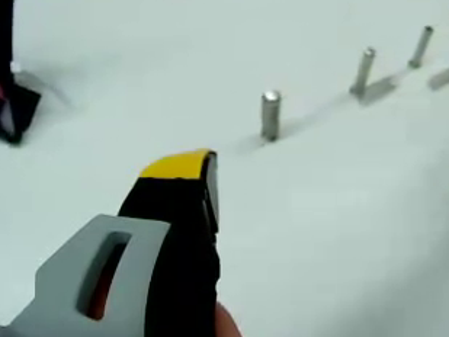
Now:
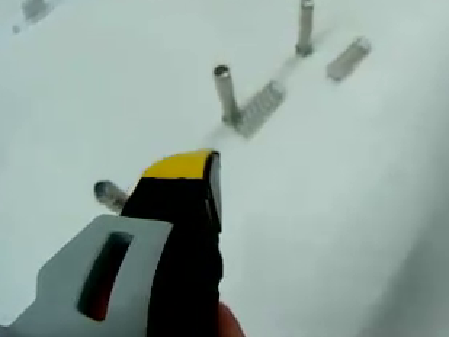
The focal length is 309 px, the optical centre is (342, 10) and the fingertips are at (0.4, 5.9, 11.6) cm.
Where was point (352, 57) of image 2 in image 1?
[446, 78]
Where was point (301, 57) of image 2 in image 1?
[411, 68]
